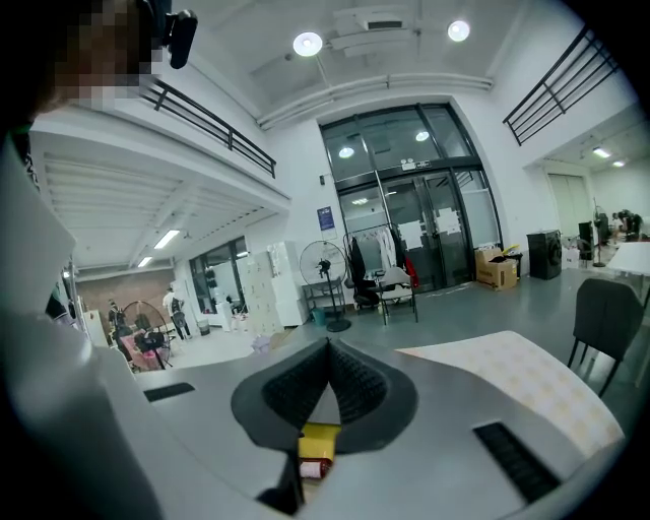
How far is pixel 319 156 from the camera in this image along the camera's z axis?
315.6 cm

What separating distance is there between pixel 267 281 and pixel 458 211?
4.637 metres

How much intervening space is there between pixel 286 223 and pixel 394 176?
270.1 centimetres

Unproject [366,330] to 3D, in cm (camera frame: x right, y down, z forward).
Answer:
(57.8, 108.0, 225.8)

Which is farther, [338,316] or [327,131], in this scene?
[327,131]

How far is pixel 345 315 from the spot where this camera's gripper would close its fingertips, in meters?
3.123

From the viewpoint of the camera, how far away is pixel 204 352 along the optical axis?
2617 mm

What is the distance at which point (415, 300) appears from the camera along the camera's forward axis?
2.890m

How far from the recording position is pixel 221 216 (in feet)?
10.674

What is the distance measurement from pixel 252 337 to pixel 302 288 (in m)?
1.756

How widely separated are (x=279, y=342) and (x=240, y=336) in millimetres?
1541

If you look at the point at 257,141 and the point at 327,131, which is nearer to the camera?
the point at 257,141

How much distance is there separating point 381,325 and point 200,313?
6604 millimetres

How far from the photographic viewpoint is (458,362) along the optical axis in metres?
0.389

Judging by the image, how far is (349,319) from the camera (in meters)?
2.805

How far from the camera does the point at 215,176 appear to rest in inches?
60.59

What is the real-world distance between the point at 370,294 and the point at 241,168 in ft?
10.083

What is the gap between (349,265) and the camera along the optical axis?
3.055 m

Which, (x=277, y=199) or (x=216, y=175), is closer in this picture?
(x=216, y=175)

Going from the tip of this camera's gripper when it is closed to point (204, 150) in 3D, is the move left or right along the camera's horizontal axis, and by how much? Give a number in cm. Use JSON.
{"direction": "left", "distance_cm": 149.6}

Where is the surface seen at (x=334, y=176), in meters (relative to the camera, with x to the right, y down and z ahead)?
(0.129, -2.092, 3.441)

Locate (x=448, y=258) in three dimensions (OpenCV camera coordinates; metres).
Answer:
(2.698, -0.081, 2.967)

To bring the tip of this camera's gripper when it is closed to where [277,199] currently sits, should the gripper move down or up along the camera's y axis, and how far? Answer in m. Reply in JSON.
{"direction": "up", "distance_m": 1.333}

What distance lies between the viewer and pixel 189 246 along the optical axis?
4479 millimetres

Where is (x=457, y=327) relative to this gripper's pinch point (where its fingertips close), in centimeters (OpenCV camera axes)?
(172.9, 82.9, 150.5)
